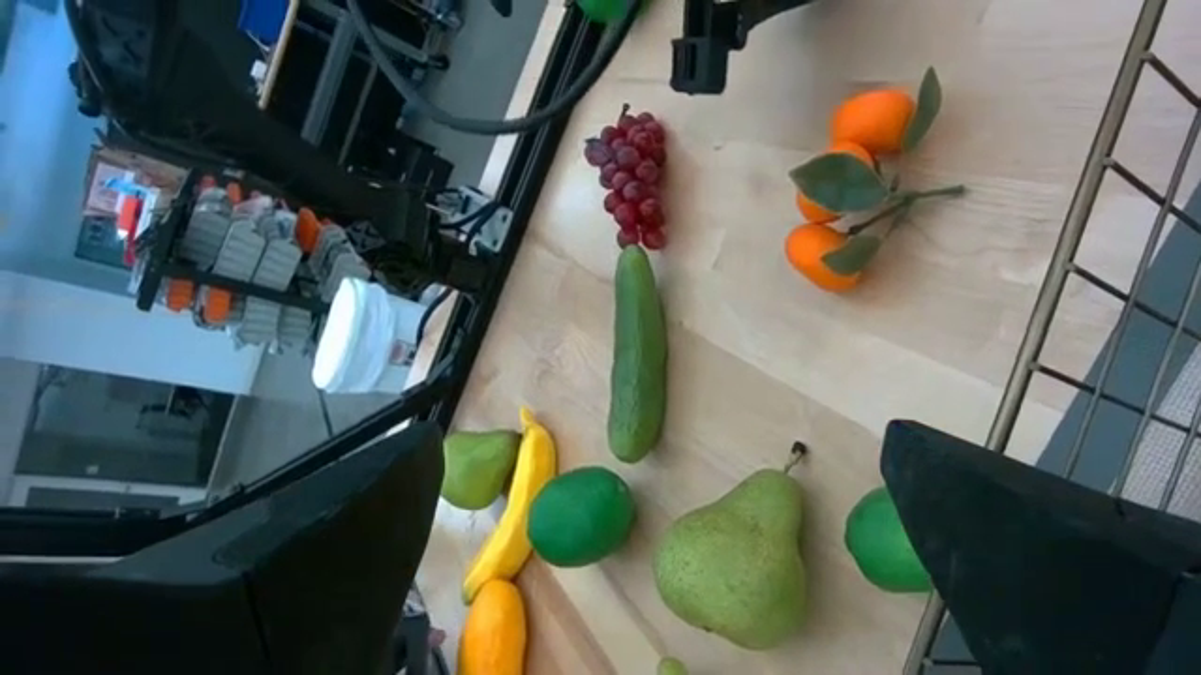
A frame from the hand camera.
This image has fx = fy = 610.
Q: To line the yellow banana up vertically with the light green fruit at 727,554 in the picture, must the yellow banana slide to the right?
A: Yes.
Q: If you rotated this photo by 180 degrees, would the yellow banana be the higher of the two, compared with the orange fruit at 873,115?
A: Yes.
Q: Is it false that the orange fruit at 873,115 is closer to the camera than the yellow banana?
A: No.
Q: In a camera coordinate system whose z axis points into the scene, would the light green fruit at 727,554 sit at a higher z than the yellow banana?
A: No.
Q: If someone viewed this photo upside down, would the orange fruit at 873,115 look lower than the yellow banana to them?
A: Yes.
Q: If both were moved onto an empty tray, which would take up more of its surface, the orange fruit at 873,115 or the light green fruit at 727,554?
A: The light green fruit.
